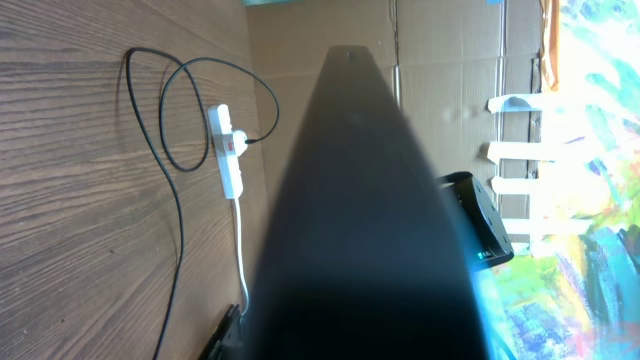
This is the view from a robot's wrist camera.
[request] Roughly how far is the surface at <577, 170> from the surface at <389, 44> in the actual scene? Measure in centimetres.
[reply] A string stretched from the surface at <577, 170> to the surface at <389, 44> would measure 69.8 centimetres.
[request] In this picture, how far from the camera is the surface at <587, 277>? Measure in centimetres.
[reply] From the viewpoint of this photo, the surface at <587, 277> is 106.7 centimetres away.
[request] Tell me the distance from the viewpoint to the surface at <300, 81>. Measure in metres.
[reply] The surface at <300, 81> sits 1.007 metres from the camera.
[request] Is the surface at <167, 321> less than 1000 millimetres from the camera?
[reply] Yep
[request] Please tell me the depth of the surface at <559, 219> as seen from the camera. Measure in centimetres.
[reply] The range from the camera to the surface at <559, 219> is 103.2 centimetres.
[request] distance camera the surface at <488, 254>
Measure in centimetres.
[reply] In camera coordinates, the surface at <488, 254> has a depth of 21.7 centimetres.
